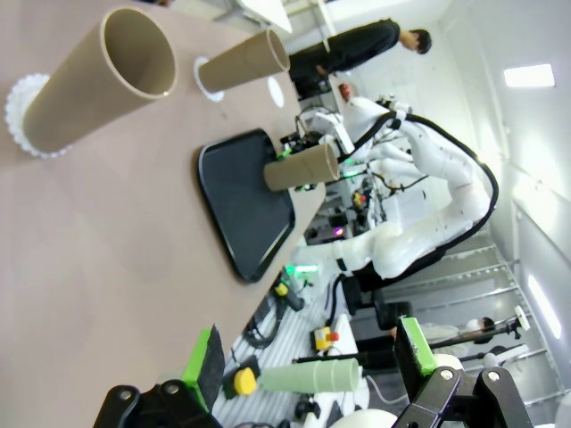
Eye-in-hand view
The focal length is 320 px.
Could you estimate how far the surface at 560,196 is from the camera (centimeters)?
Maybe 240.3 centimeters.
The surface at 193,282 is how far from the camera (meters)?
Close to 0.457 meters.
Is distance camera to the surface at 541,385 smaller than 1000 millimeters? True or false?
False
